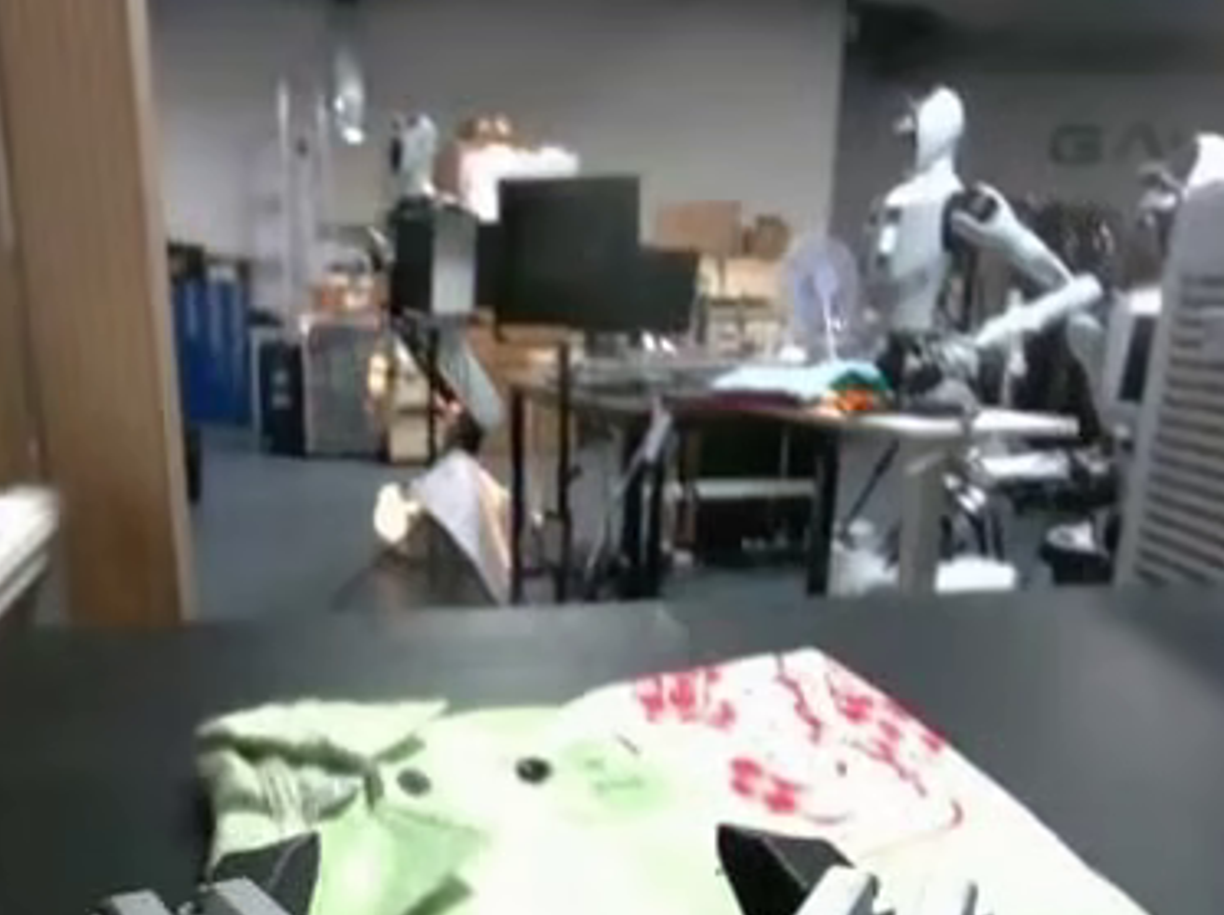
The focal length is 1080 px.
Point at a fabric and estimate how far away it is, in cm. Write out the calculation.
Location: (513, 824)
Edges: (209, 787), (1039, 823)
Apparent size = sqrt((1039 - 209)**2 + (823 - 787)**2) = 831 px
Physical size ~ 31.1 cm
Depth = focal length * physical size / apparent size = 1080 * 31.1 / 831 = 40.4 cm
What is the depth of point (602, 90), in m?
7.320
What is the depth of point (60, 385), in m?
1.332
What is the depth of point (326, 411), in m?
6.470
